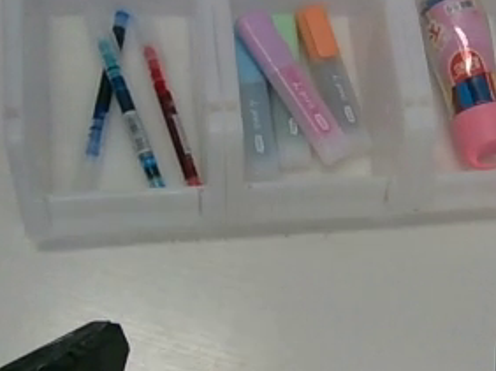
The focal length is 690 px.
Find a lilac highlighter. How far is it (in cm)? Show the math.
Pixel: (257, 30)
Edge pixels: (247, 15), (340, 160)
Span in the image = √((340 - 247)² + (160 - 15)²) = 172 px
True span ≈ 11.7 cm
Depth = focal length × true span / span in the image = 690 × 11.7 / 172 = 46.9 cm
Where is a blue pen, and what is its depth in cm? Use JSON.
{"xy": [109, 51], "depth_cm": 46.2}
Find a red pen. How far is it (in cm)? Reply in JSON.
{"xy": [167, 104], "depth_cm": 46.9}
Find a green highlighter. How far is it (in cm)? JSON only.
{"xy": [292, 143], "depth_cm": 47.5}
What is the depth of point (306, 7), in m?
0.500
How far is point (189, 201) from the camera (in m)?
0.423
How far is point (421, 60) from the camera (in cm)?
43.6
